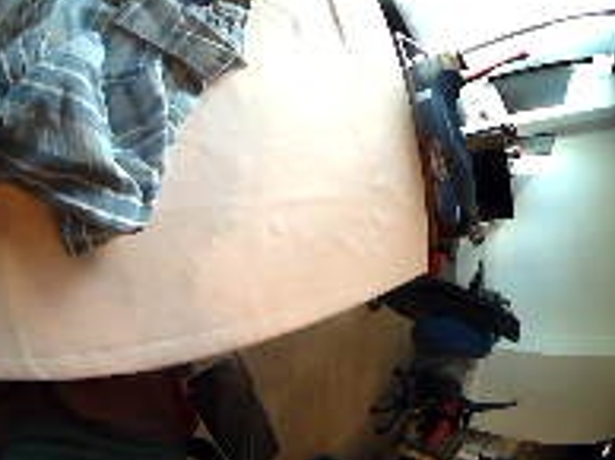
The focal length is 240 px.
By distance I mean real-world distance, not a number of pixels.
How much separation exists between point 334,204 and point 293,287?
0.335 feet

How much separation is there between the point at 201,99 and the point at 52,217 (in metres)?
0.153

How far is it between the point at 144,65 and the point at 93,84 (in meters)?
0.057

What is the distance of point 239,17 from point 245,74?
3.06 inches

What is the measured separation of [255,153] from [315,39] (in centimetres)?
19.8

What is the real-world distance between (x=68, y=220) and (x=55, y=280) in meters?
0.046

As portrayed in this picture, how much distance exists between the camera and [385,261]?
341mm

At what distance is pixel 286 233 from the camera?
9.32 inches

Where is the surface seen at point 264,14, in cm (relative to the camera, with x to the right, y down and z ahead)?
(-4.2, -25.2, 21.7)

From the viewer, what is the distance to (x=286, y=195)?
236 millimetres

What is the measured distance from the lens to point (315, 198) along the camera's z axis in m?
0.259

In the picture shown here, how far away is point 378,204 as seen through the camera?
333mm

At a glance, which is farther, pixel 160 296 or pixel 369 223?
pixel 369 223

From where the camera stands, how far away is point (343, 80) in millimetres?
296

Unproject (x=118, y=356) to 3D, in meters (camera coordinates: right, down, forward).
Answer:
(-0.135, 0.102, 0.140)

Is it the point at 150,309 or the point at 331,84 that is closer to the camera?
the point at 150,309

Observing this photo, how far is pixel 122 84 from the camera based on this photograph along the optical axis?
0.121 metres

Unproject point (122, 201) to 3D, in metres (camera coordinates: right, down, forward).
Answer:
(-0.105, -0.014, 0.114)

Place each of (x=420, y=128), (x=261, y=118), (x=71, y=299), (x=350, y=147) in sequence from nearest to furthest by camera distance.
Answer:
(x=71, y=299) → (x=261, y=118) → (x=350, y=147) → (x=420, y=128)

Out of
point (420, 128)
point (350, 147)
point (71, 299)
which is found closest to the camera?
point (71, 299)

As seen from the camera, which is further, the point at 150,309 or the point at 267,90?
the point at 267,90

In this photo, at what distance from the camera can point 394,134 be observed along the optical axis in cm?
36.8

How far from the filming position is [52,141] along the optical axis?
0.079 metres
